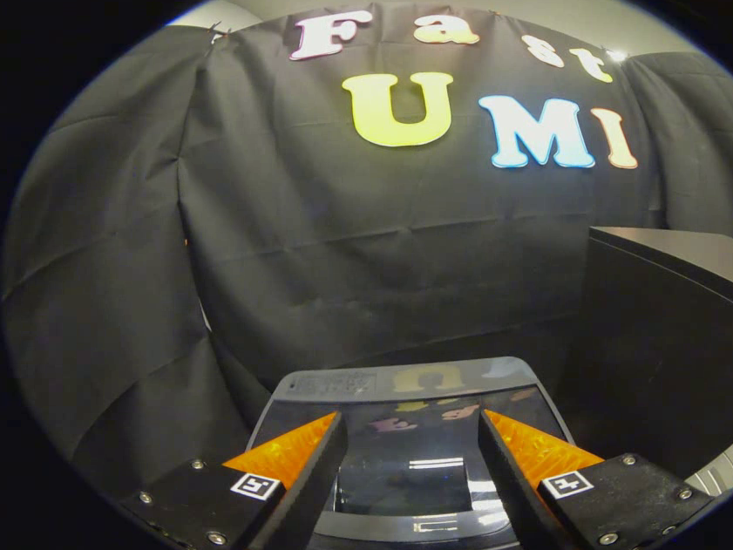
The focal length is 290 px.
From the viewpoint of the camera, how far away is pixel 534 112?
2.158ft

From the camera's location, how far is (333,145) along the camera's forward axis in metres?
0.703

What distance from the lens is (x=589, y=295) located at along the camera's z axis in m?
0.295

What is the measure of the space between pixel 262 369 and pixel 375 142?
792mm

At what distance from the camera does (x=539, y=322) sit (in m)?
0.788

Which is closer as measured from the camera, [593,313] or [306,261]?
[593,313]

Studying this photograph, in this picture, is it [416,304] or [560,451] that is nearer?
[560,451]

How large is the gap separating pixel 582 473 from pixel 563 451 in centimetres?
2.9

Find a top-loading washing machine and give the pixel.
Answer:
(411, 383)

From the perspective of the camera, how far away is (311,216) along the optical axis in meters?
0.735

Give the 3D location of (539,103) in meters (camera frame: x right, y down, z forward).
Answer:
(0.522, -0.683, 0.646)

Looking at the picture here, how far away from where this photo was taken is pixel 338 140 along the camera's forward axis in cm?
70.3

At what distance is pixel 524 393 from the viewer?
280 millimetres

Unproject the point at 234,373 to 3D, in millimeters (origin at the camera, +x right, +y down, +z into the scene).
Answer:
(-383, 300, 699)

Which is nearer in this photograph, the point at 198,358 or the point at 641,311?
the point at 641,311

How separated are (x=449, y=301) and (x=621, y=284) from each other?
585 mm

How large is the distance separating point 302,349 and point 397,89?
0.919 meters

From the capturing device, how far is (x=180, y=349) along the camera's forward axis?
0.570m
